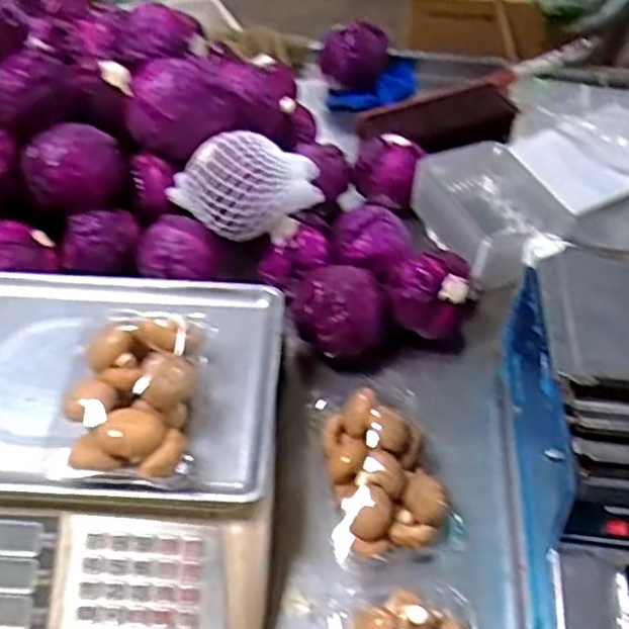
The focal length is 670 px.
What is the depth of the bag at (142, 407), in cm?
59.5
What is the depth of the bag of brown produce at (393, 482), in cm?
67.0
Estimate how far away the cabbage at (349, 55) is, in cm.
133.8
